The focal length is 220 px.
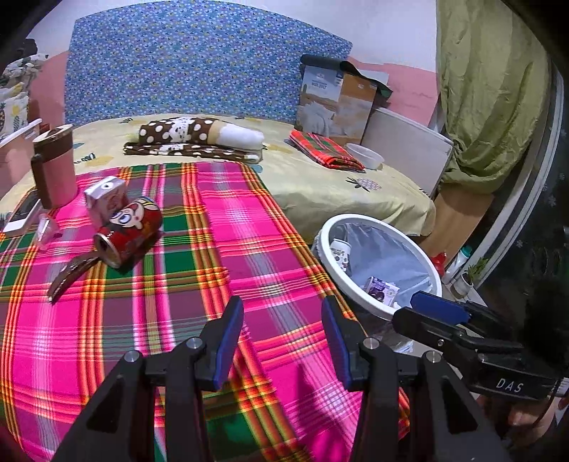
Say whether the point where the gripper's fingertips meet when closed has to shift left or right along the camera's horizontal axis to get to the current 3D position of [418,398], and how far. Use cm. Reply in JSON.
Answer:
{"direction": "right", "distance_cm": 5.0}

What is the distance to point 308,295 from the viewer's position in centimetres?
24.7

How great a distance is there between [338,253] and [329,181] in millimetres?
438

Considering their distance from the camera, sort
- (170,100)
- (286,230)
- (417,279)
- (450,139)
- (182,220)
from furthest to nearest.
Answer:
(170,100) → (450,139) → (417,279) → (286,230) → (182,220)

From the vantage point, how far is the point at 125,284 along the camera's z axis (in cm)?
19.1

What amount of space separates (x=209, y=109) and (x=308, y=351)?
1425 millimetres

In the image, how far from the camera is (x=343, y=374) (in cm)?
6.9

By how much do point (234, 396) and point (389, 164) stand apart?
4.618 ft

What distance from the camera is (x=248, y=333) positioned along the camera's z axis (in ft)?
0.628

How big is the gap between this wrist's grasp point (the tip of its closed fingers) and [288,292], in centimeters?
11.6

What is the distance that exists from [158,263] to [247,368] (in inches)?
6.03

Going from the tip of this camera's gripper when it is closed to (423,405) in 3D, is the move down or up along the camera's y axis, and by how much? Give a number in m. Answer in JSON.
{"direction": "down", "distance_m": 0.019}

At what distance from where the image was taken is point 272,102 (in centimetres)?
125.7

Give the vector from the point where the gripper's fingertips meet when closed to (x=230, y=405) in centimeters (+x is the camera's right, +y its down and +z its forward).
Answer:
(-4.0, 9.1, 0.6)

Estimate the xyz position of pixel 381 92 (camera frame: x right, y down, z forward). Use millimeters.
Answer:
(636, -975, 1043)

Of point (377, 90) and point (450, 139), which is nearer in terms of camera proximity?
point (450, 139)

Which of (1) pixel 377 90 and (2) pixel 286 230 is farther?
(1) pixel 377 90

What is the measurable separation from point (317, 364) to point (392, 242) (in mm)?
335

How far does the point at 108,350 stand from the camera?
0.133 m

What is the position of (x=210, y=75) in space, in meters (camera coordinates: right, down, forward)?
(-0.427, -1.023, 0.981)

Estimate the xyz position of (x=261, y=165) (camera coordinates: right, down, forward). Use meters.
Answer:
(-0.068, -0.268, 0.705)

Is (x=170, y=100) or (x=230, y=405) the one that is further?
(x=170, y=100)

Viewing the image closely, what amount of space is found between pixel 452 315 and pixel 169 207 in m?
0.379

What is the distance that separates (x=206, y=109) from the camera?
3.705 ft

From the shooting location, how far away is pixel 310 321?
217 millimetres

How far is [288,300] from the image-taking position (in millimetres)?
234

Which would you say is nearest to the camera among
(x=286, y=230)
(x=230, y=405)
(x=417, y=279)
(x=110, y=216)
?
(x=230, y=405)
